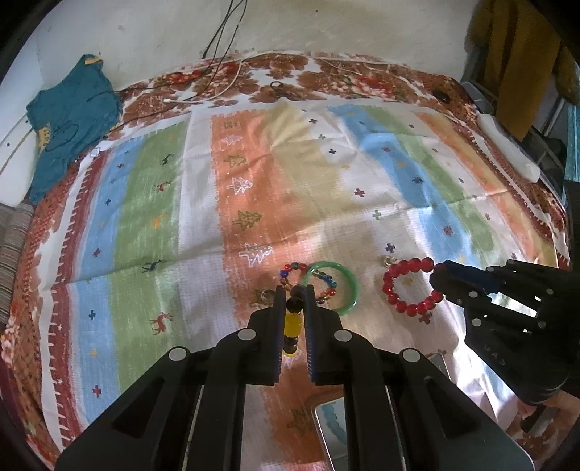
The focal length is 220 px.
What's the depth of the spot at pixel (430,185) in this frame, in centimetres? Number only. 39.2
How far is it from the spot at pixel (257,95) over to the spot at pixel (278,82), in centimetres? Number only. 11.5
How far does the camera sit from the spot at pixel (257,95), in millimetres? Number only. 552
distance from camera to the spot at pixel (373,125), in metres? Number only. 0.507
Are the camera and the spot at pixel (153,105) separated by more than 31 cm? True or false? true
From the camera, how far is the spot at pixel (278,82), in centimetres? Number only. 59.5
